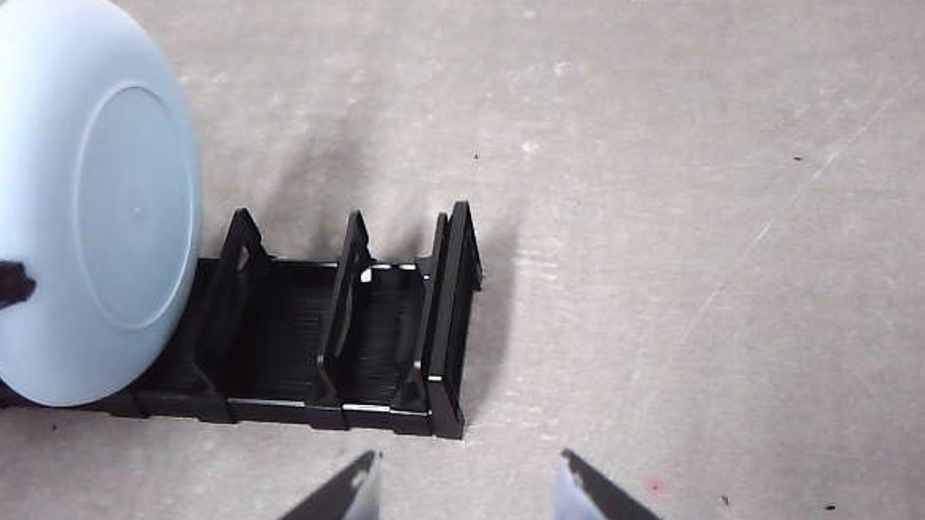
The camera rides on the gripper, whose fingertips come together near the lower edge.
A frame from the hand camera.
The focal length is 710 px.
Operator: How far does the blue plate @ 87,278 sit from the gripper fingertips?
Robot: 263 mm
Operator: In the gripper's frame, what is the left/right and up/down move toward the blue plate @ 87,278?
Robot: 170 mm to the left, 20 mm down
